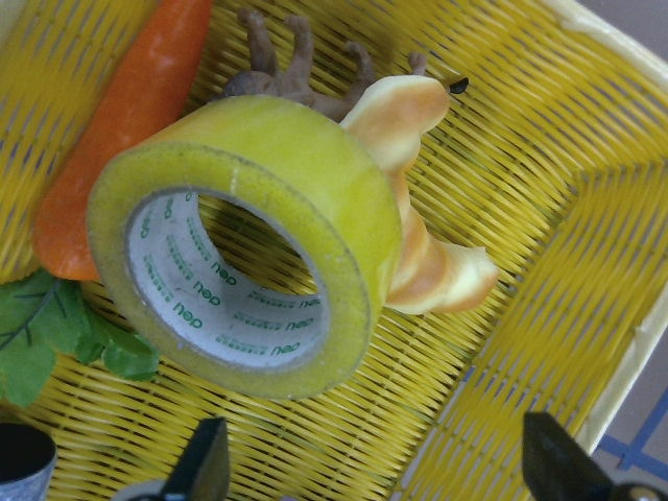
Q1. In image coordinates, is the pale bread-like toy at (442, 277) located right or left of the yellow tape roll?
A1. Right

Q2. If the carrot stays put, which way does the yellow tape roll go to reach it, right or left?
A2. Left

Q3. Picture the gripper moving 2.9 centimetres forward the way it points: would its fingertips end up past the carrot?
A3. No

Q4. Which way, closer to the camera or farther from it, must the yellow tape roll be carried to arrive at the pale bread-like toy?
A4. Farther

